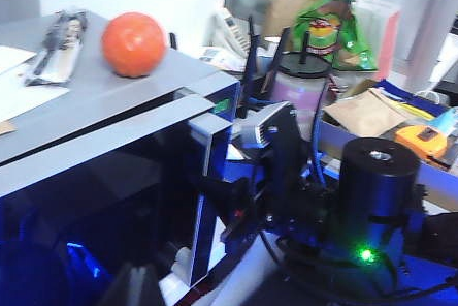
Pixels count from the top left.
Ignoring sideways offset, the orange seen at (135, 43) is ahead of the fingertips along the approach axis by 410 mm.
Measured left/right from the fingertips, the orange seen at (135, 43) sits 47 mm to the left.
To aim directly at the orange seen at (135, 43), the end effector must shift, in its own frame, down.
